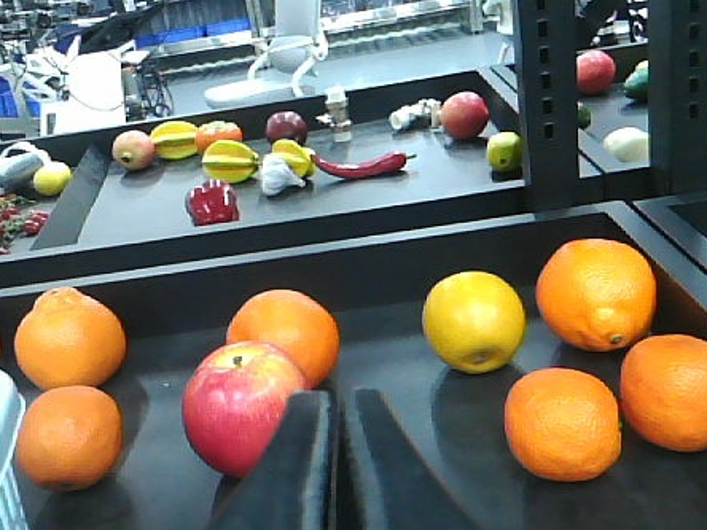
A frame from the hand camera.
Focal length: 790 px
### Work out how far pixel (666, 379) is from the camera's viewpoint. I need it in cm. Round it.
52 cm

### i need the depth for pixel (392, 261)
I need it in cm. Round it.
80 cm

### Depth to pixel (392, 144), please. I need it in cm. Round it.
140 cm

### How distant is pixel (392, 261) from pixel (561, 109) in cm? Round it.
23 cm

